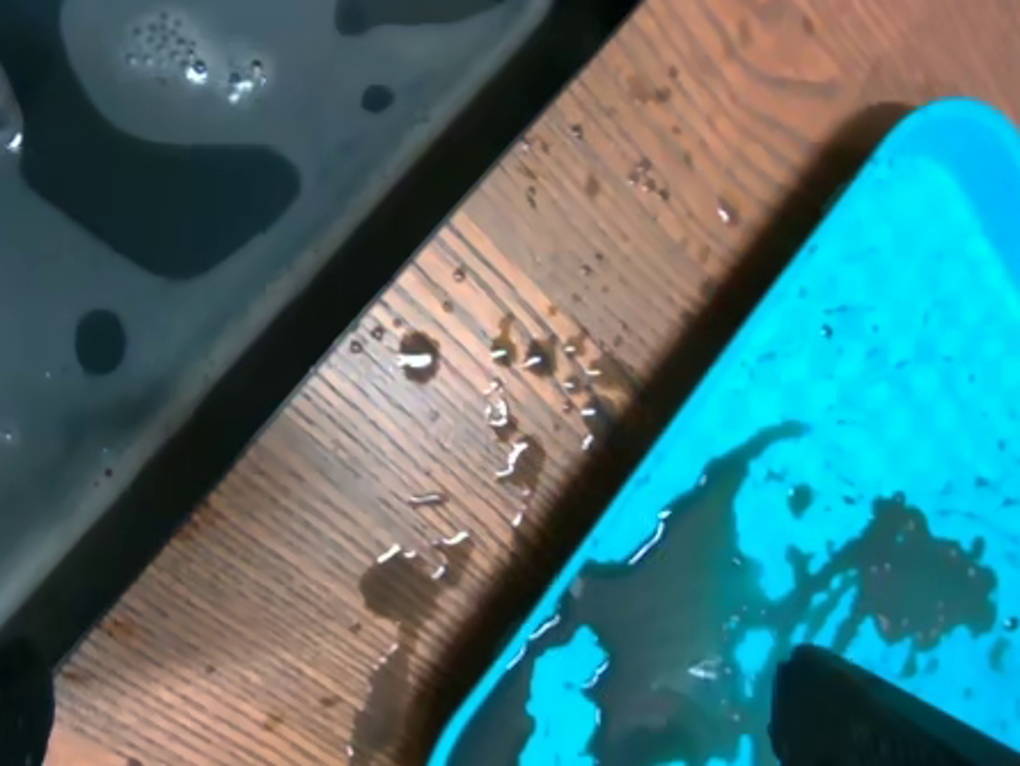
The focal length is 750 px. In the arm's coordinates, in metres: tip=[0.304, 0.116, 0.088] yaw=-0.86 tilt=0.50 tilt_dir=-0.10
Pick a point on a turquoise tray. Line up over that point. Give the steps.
Turquoise tray: pixel (876, 507)
Where the gripper would land: (264, 506)
Offset right in the image ≈ 0.215 m
Offset up in the image ≈ -0.016 m
Image right, in the arm's axes = (cos(yaw), sin(yaw)) = (cos(-0.86), sin(-0.86)) = (0.652, -0.758)
Image up, in the arm's axes = (-sin(yaw), cos(yaw)) = (0.758, 0.652)
Move = offset right × image right + offset up × image up = 0.215 × (0.652, -0.758) + (-0.016) × (0.758, 0.652) = (0.128, -0.173) m
Goal = tip + move = (0.304, 0.116) + (0.128, -0.173) = (0.432, -0.057) m
Length of the move = √(0.128² + (-0.173)²) = 0.215 m
Lined up already (within 0.02 m)? 0.215 ≥ 0.02, so no
